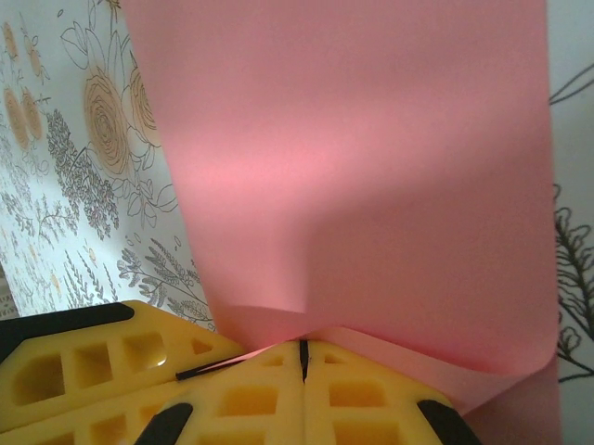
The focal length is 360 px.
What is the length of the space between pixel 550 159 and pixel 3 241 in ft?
1.856

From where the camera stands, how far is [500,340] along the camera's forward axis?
6.0 cm

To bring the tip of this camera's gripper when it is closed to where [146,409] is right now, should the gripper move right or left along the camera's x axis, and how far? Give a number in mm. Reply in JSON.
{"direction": "left", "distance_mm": 37}

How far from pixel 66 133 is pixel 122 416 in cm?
15.1

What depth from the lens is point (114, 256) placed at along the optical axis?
7.06 inches

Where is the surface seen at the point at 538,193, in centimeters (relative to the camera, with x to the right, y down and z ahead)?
(3.4, -0.4, 5.1)

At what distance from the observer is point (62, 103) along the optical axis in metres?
0.170

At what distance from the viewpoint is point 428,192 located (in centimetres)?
6.2

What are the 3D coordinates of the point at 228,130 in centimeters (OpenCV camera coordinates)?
(-1.8, -2.3, 9.2)

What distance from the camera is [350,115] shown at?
2.67 inches

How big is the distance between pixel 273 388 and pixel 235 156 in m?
0.056

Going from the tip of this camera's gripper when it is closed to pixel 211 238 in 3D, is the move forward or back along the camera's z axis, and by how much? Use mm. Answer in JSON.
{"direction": "forward", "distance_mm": 18}

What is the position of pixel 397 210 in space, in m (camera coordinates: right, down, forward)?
(0.018, -0.002, 0.067)

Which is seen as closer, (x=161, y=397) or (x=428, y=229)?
(x=428, y=229)

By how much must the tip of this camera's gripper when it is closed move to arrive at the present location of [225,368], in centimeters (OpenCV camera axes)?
(-2.2, 0.6, 0.8)

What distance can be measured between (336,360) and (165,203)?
8.2cm

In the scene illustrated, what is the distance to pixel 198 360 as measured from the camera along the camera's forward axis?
0.100 metres

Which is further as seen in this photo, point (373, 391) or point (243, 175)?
point (243, 175)

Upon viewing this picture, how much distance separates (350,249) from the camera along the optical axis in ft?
0.251

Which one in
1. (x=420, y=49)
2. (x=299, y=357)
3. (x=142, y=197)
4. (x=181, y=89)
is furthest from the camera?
(x=142, y=197)

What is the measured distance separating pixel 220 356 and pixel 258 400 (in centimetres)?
3.6

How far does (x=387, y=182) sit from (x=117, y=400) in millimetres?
79

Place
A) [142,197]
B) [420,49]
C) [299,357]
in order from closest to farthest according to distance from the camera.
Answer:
[420,49], [299,357], [142,197]

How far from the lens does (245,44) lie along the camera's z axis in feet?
0.265

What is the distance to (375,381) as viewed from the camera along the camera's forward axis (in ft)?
0.230

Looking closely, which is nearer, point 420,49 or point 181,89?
point 420,49

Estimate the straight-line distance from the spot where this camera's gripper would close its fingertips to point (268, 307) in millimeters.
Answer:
17
